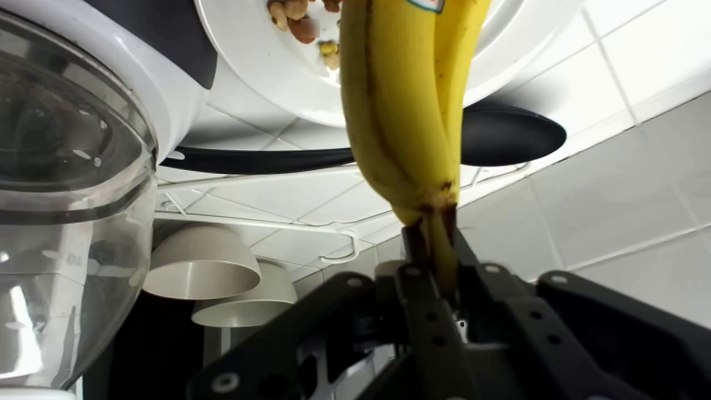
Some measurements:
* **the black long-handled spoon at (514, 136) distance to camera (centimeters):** 34.4
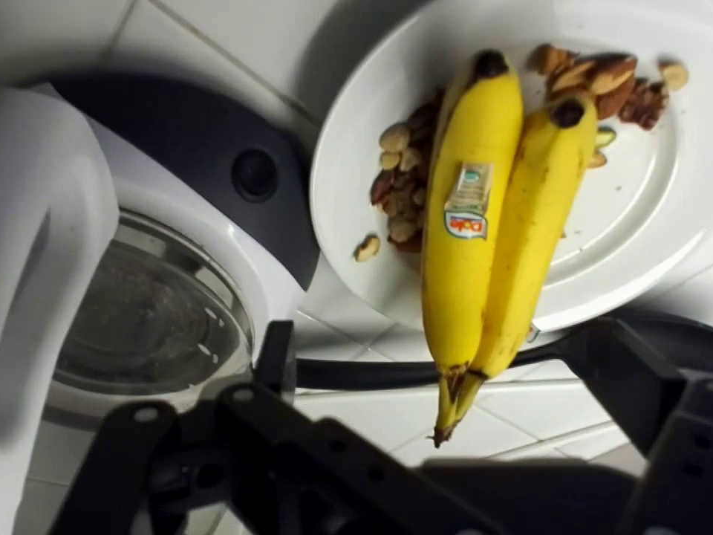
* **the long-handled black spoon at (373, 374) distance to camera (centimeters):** 35.8
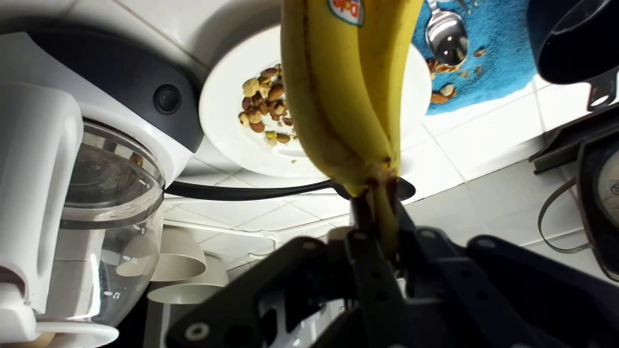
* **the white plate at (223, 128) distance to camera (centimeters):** 33.6
